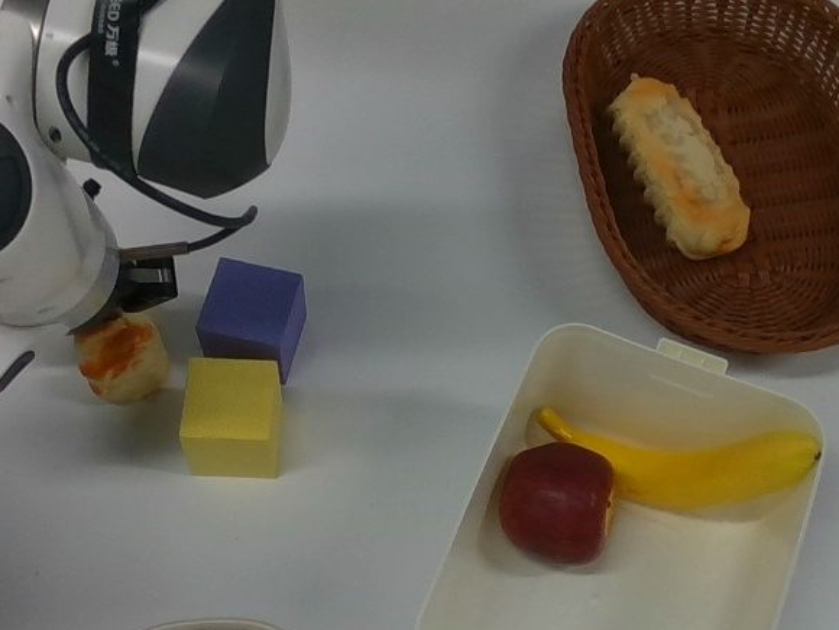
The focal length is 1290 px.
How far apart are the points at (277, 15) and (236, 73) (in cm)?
4.8
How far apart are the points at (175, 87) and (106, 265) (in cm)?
13.3
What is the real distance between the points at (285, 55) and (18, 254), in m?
0.17
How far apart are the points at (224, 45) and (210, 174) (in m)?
0.06
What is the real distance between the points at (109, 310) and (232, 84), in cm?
22.4
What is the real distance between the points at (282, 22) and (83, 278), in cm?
16.8
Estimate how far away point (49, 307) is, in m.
0.67
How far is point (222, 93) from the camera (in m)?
0.60
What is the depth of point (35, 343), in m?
0.70
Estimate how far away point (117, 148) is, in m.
0.62
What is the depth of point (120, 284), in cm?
78.3
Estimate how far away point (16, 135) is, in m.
0.57
